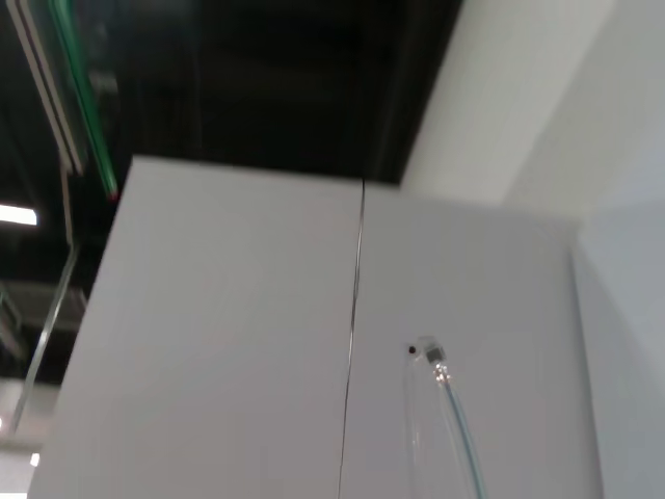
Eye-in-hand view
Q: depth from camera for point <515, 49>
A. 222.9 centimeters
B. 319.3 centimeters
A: A.
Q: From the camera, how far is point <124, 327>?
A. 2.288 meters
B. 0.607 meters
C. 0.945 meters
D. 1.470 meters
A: C.
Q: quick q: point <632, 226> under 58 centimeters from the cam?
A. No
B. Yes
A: A.
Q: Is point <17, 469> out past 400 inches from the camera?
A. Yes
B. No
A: B.
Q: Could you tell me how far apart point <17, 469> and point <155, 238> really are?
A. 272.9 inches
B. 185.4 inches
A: B.
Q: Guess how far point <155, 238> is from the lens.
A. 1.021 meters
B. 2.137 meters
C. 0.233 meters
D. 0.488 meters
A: A.
